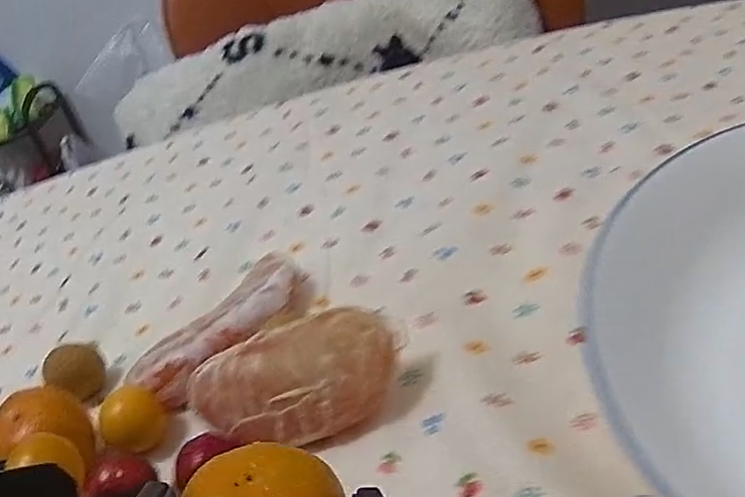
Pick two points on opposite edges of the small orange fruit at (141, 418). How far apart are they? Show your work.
Real size ~ 2.6 cm
Edges: (98, 418), (167, 418)
Size in the image = 167 - 98 = 69 px
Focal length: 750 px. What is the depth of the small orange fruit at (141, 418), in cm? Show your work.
Depth = focal length * real size / size in the image = 750 * 2.6 / 69 = 28.3 cm
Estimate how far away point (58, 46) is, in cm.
192.3
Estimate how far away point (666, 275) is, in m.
0.210
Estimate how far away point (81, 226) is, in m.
0.466
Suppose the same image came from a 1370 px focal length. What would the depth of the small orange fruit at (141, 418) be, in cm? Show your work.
Depth = focal length * real size / size in the image = 1370 * 2.6 / 69 = 51.6 cm
